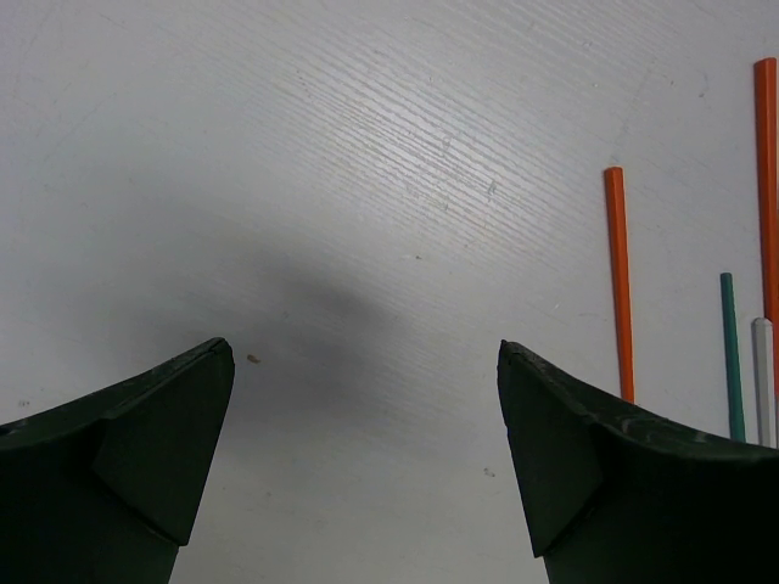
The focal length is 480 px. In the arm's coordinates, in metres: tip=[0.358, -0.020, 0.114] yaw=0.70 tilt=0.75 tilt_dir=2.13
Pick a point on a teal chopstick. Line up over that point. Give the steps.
Teal chopstick: at (726, 279)
Spot straight below the gripper: (346, 300)
Gap right in the image ≈ 0.211 m
Gap up in the image ≈ 0.010 m
Image right, in the arm's axes = (cos(yaw), sin(yaw)) = (cos(0.70), sin(0.70)) = (0.765, 0.644)
Image up, in the arm's axes = (-sin(yaw), cos(yaw)) = (-0.644, 0.765)
Move = gap right * image right + gap up * image up = 0.211 * (0.765, 0.644) + 0.010 * (-0.644, 0.765) = (0.155, 0.144) m
New position = tip + move = (0.358, -0.020) + (0.155, 0.144) = (0.513, 0.124) m
Length of the move = sqrt(0.155^2 + 0.144^2) = 0.212 m
Lined up before moving (within 0.02 m)? 0.212 >= 0.02, so no
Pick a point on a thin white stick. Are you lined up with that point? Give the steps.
Thin white stick: at (761, 325)
Spot straight below the gripper: (346, 300)
Gap right in the image ≈ 0.236 m
Gap up in the image ≈ -0.017 m
Image right, in the arm's axes = (cos(yaw), sin(yaw)) = (cos(0.70), sin(0.70)) = (0.765, 0.644)
Image up, in the arm's axes = (-sin(yaw), cos(yaw)) = (-0.644, 0.765)
Move = gap right * image right + gap up * image up = 0.236 * (0.765, 0.644) + (-0.017) * (-0.644, 0.765) = (0.191, 0.139) m
New position = tip + move = (0.358, -0.020) + (0.191, 0.139) = (0.549, 0.119) m
Length of the move = sqrt(0.191^2 + 0.139^2) = 0.236 m
Lined up (within 0.02 m)? 0.236 >= 0.02, so no
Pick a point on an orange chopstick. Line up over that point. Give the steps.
Orange chopstick: at (615, 181)
Spot straight below the gripper: (346, 300)
Gap right in the image ≈ 0.139 m
Gap up in the image ≈ 0.061 m
Image right, in the arm's axes = (cos(yaw), sin(yaw)) = (cos(0.70), sin(0.70)) = (0.765, 0.644)
Image up, in the arm's axes = (-sin(yaw), cos(yaw)) = (-0.644, 0.765)
Move = gap right * image right + gap up * image up = 0.139 * (0.765, 0.644) + 0.061 * (-0.644, 0.765) = (0.067, 0.136) m
New position = tip + move = (0.358, -0.020) + (0.067, 0.136) = (0.425, 0.116) m
Length of the move = sqrt(0.067^2 + 0.136^2) = 0.152 m
Lined up before moving (within 0.02 m)? 0.152 >= 0.02, so no
